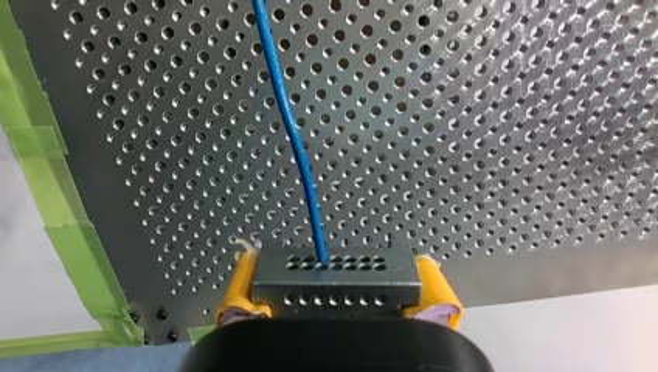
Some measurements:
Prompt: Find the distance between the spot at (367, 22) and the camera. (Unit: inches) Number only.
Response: 13.1

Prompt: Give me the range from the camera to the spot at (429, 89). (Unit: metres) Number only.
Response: 0.356

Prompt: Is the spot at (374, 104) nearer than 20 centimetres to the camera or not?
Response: no

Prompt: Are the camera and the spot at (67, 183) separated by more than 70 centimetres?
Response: no

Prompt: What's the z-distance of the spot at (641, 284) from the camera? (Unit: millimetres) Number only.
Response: 456

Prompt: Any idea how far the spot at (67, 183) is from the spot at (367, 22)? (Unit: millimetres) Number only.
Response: 277

